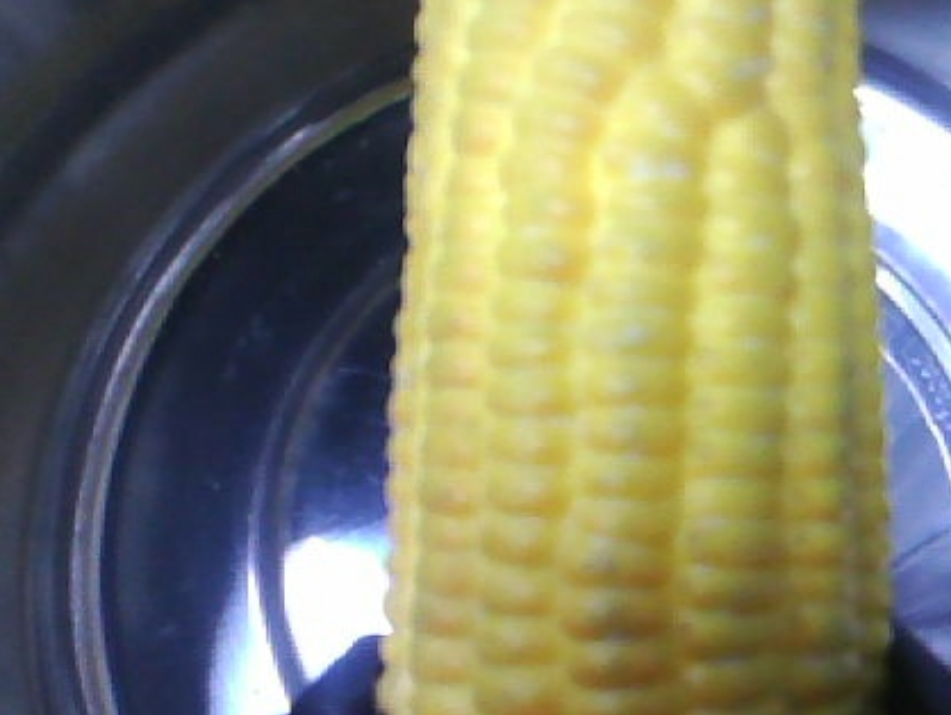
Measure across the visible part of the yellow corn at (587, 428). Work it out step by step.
Actual size ~ 4.2 cm
Opposite edges: (392, 428), (883, 428)
Apparent size = 883 - 392 = 491 px
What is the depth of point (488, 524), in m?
0.083
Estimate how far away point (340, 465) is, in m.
0.199
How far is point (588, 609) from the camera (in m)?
0.081
